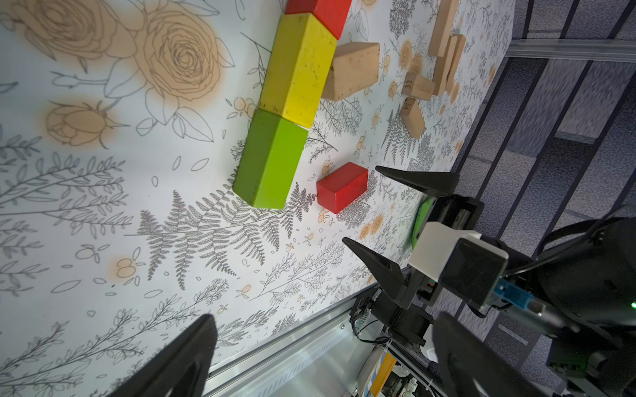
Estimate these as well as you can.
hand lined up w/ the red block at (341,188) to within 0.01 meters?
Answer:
No
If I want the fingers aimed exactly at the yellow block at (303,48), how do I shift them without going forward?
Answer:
Left 0.011 meters and up 0.102 meters
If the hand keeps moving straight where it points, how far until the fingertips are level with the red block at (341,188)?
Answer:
0.149 meters
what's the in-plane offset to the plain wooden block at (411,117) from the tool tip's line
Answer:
Right 0.131 meters and up 0.038 meters
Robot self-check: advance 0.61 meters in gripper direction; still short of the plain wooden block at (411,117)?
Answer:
No
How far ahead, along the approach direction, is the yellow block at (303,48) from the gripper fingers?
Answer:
0.100 meters
